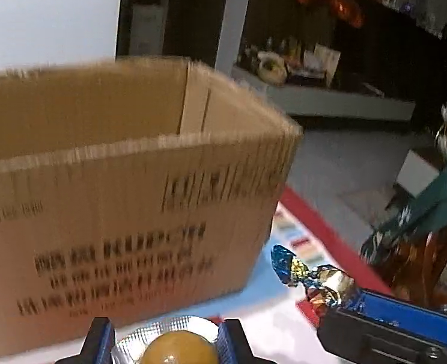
Question: Is pixel (276, 46) nearer the camera than the round amber sweet at pixel (179, 363) is? Return a boolean.
Answer: False

Question: I'm trying to tell which is farther from the camera, pixel (316, 72) or the open cardboard box at pixel (86, 193). Use a full sentence.
Answer: Given pixel (316, 72) and the open cardboard box at pixel (86, 193), the farther one from the lens is pixel (316, 72).

Question: What's the depth of pixel (325, 203) in this frame in metres? A rough figure will do. Tell me briefly.
Answer: Pixel (325, 203) sits 1.9m from the camera.

Question: Tell me the distance from the camera to pixel (436, 24). Use metres. A rough figure will do. Tell me briefly.
Answer: The camera sees pixel (436, 24) at a depth of 3.3m.

Question: Which of pixel (396, 45) and pixel (361, 5) is at the front, depth-wise? Use a full sentence.
Answer: Between pixel (396, 45) and pixel (361, 5), the one closer to the camera is pixel (361, 5).

Question: How far is it from the open cardboard box at pixel (86, 193) over to the round amber sweet at pixel (179, 363) in metres? A rough figure will do. Use a full sentence.
Answer: In the real scene, the open cardboard box at pixel (86, 193) and the round amber sweet at pixel (179, 363) are separated by 0.1m, point to point.

Question: Depth reading at pixel (309, 154) in metres? A rough figure will do. Tell me briefly.
Answer: The photo places pixel (309, 154) at a depth of 2.4m.

Question: Determine the distance from pixel (276, 46) to pixel (436, 24). Use metres. A rough figure will do. Tell me briefly.
Answer: From pixel (276, 46) to pixel (436, 24) it is 2.2m.

